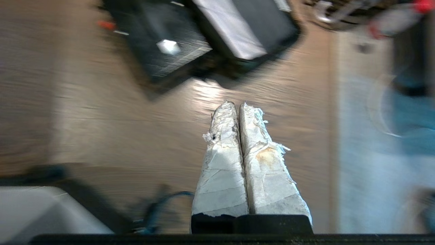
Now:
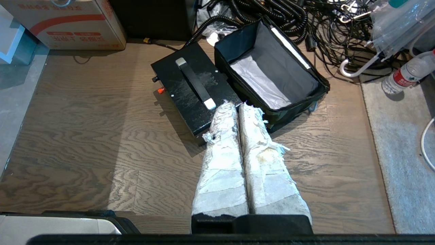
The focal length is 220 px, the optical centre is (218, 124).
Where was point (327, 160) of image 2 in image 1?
[290, 112]
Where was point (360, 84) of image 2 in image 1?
[333, 31]
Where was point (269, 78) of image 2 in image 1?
[241, 16]
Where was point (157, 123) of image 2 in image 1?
[108, 63]
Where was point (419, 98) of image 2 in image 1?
[388, 52]
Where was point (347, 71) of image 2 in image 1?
[324, 15]
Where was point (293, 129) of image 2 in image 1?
[261, 78]
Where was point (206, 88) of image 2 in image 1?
[168, 26]
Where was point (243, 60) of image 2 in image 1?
out of view
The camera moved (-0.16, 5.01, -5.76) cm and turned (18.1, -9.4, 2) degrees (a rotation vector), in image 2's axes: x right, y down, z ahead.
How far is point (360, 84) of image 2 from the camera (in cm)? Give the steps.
In image 1: (333, 31)
Lens distortion: small
Without the rotation = (333, 31) rotated by (-18.1, 9.4, -2) degrees = (369, 96)
Disparity in y = 96 - 84 = 12 px
Pixels from centre = 96 - 124 = -28 px
Depth = (focal length * move down - pixels from centre * move ahead) / disparity = (220 * 5.01 - (-28) * (-5.76)) / 12 = (1102.2 - 161.28) / 12 = 940.92 / 12 = 78.4 cm
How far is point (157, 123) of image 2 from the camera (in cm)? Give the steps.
In image 1: (108, 63)
Lens distortion: small
Without the rotation = (108, 63) rotated by (-18.1, 9.4, -2) degrees = (152, 139)
Disparity in y = 139 - 123 = 16 px
Pixels from centre = 139 - 124 = 15 px
Depth = (focal length * move down - pixels from centre * move ahead) / disparity = (220 * 5.01 - 15 * (-5.76)) / 16 = (1102.2 - (-86.4)) / 16 = 1188.6 / 16 = 74.3 cm
